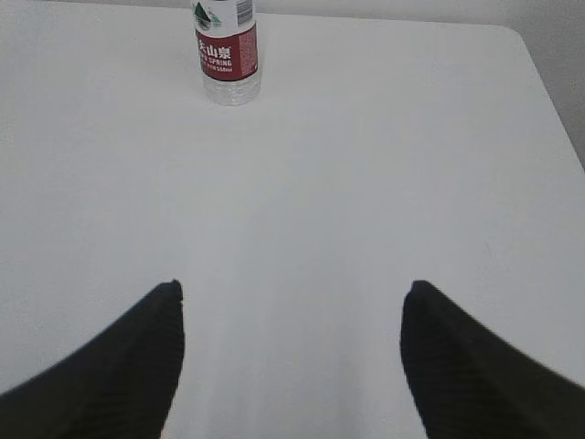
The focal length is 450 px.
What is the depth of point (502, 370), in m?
0.08
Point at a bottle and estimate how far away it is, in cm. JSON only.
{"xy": [224, 22], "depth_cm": 41.5}
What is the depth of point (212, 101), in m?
0.50
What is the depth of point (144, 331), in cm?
9.0
